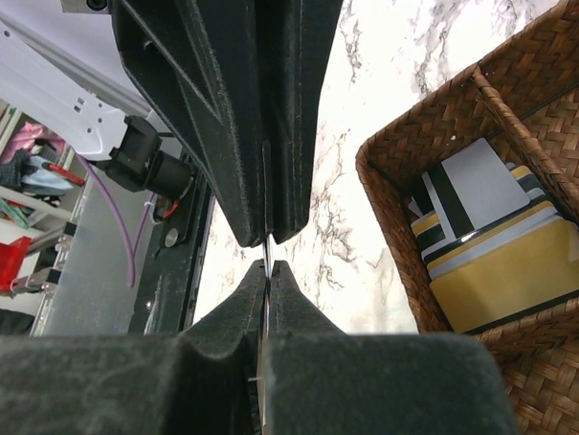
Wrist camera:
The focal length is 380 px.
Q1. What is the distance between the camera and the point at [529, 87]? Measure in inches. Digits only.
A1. 10.1

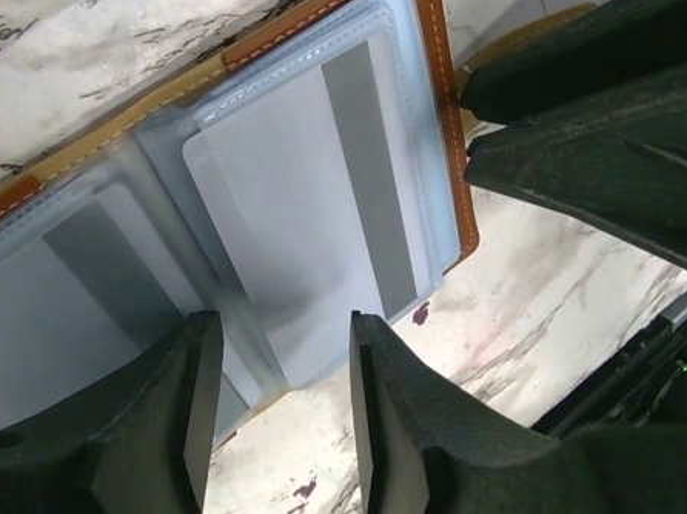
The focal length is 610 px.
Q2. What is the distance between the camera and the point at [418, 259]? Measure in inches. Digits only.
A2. 7.1

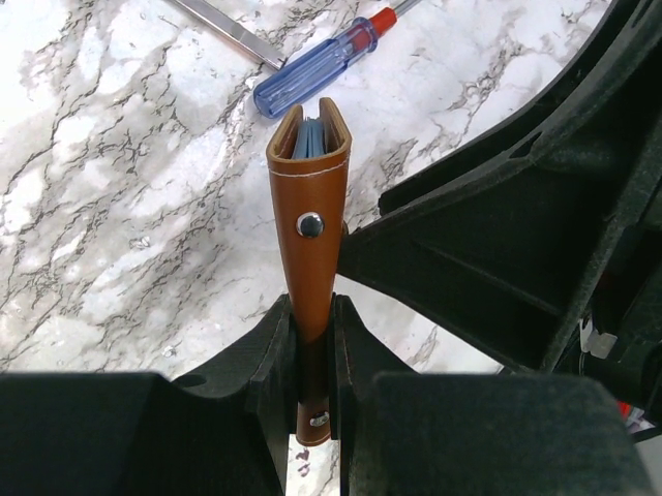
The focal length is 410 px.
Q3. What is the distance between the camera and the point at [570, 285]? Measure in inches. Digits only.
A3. 4.4

